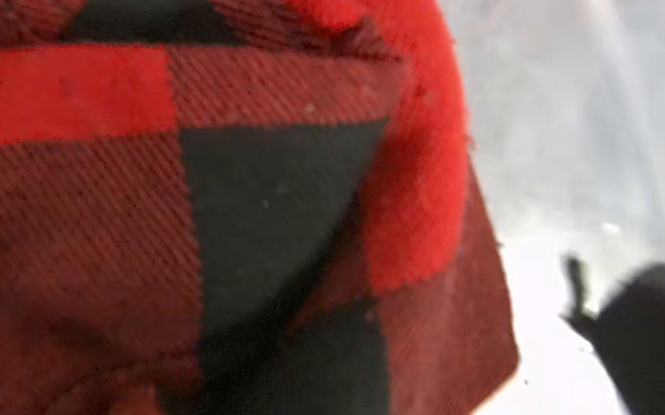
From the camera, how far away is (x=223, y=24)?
0.261 ft

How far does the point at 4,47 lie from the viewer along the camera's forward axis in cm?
6.6

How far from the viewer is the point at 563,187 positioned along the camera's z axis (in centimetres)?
19.2

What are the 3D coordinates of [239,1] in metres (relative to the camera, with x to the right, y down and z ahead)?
(-0.014, -0.029, 0.080)

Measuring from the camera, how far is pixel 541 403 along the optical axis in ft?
0.65

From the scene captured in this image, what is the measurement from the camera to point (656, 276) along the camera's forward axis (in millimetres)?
102

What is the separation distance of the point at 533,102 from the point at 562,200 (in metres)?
0.03

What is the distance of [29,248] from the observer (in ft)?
0.22

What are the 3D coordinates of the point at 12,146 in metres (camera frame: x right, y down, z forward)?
(-0.041, -0.007, 0.063)

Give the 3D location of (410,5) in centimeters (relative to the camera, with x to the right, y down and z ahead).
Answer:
(1.2, -3.2, 9.3)

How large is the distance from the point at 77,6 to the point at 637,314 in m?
0.10

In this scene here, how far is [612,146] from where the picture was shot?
0.688 feet

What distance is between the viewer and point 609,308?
0.10m

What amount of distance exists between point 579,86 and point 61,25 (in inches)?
6.55

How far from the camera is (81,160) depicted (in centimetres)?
6.8
